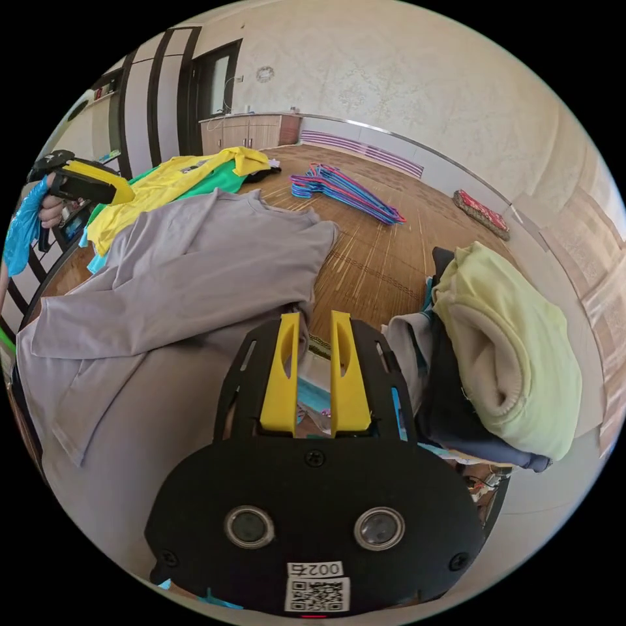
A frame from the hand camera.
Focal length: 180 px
What's the distance from my viewpoint to pixel [222, 300] (centimeters)? Just the number.
Answer:
25.4
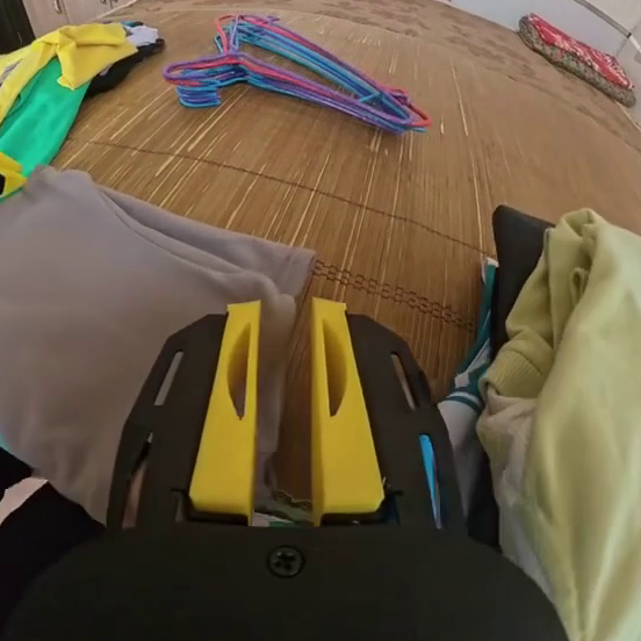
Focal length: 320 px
What's the distance from my viewpoint to pixel [321, 179] (centimeters)? Just the number.
Answer:
39.8
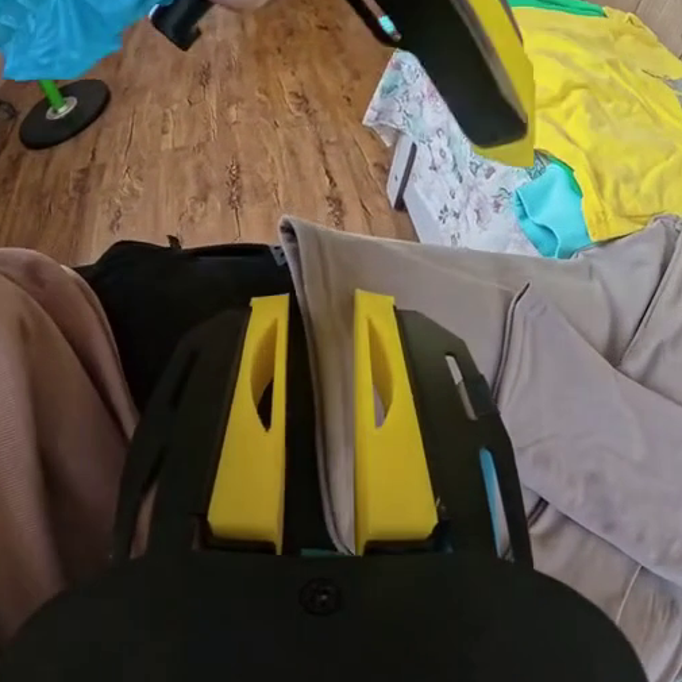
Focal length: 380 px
What's the distance from my viewpoint to pixel [124, 83] (centimeters)? Just the number.
Answer:
139.8
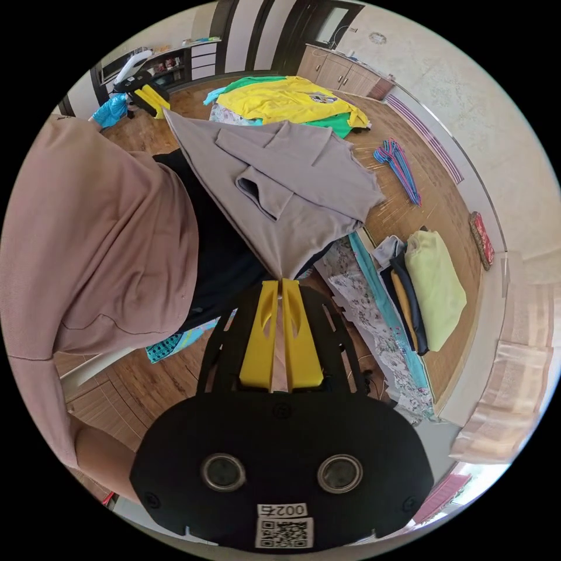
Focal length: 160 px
What's the distance from my viewpoint to pixel [378, 152] (centimeters)? Just the number.
Answer:
64.5
